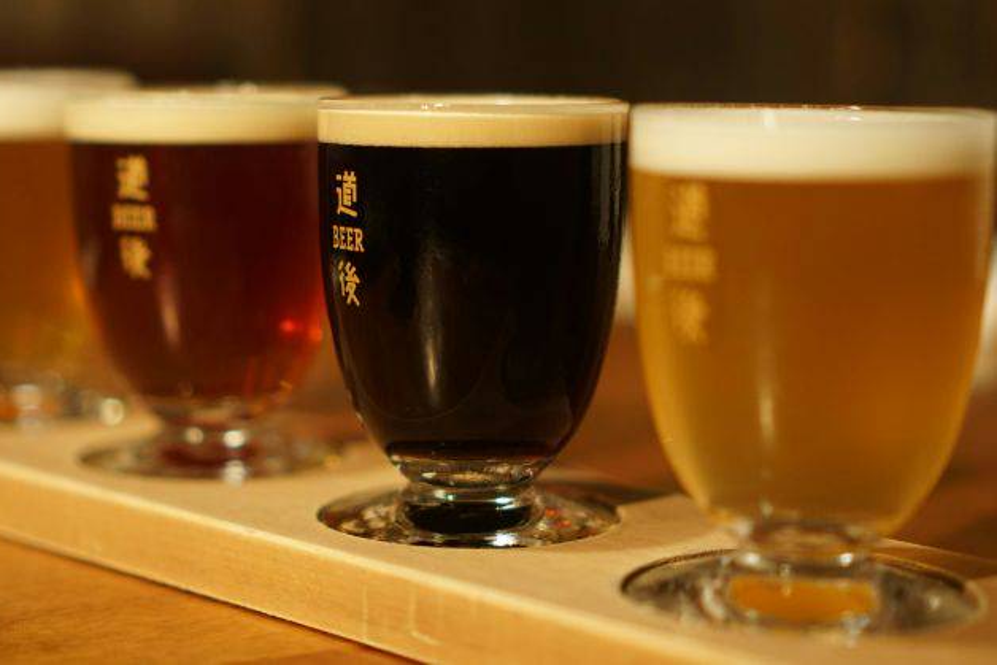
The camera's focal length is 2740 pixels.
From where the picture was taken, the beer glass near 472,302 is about 55.2 cm away.
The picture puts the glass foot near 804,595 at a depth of 51.0 cm.
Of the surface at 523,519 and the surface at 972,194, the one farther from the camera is the surface at 523,519.
